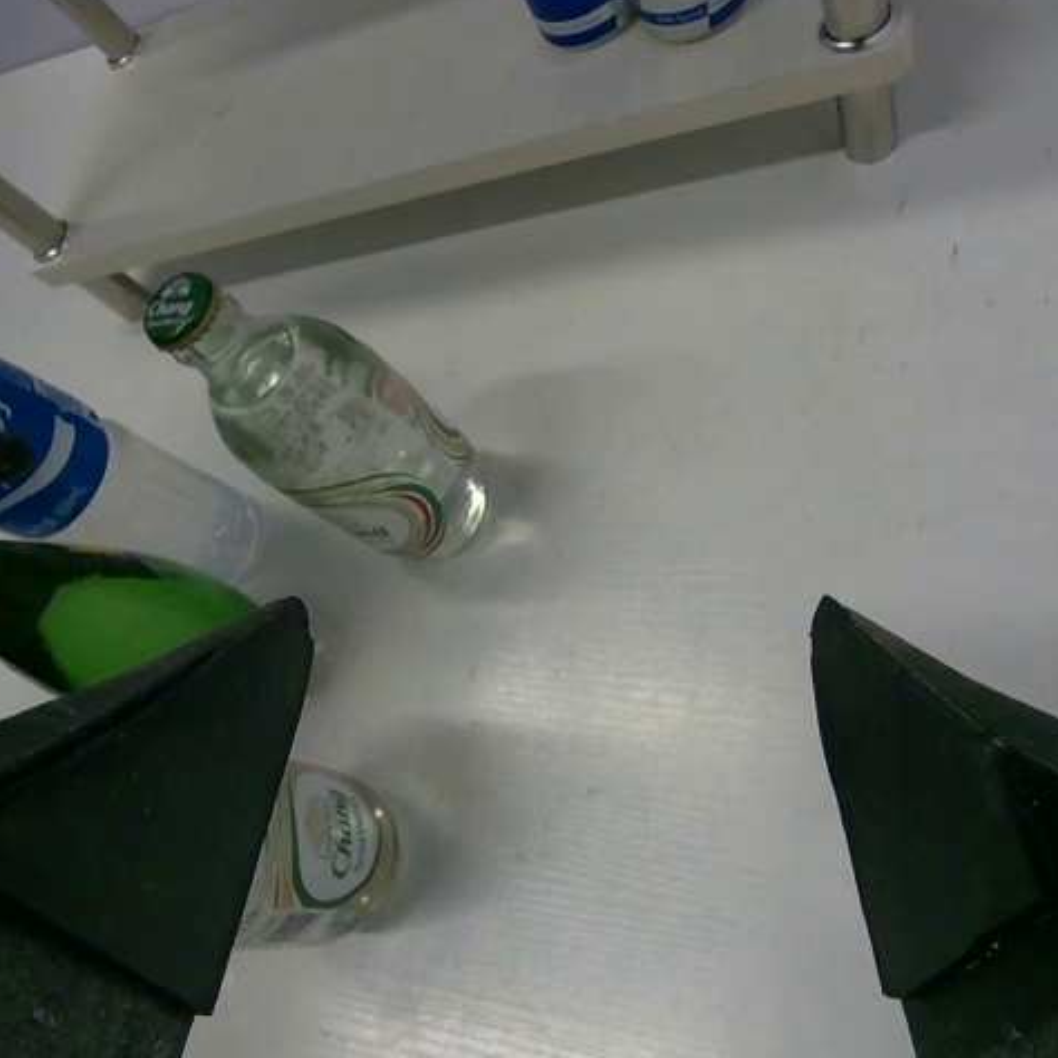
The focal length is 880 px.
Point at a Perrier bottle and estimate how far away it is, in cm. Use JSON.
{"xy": [74, 617], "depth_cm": 29.9}
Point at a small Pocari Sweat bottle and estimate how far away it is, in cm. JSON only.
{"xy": [101, 487], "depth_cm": 36.7}
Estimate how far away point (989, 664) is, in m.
0.304
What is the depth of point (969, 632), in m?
0.311
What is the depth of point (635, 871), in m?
0.322
